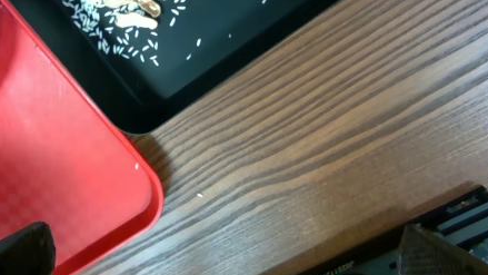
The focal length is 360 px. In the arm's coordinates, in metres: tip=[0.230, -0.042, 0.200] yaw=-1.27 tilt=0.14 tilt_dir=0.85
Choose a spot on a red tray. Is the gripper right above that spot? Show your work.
Red tray: pixel (30, 160)
Spot straight below the gripper: (245, 70)
Error right in the image ≈ -0.203 m
Error up in the image ≈ -0.091 m
Image right, in the arm's axes = (cos(yaw), sin(yaw)) = (cos(-1.27), sin(-1.27)) = (0.296, -0.955)
Image up, in the arm's axes = (-sin(yaw), cos(yaw)) = (0.955, 0.296)
Move = error right · image right + error up · image up = -0.203 · (0.296, -0.955) + (-0.091) · (0.955, 0.296) = (-0.147, 0.167) m
Target = tip + move = (0.230, -0.042) + (-0.147, 0.167) = (0.083, 0.125) m
Distance to move = √((-0.147)² + 0.167²) = 0.222 m
Lined up (within 0.02 m)? 0.222 ≥ 0.02, so no
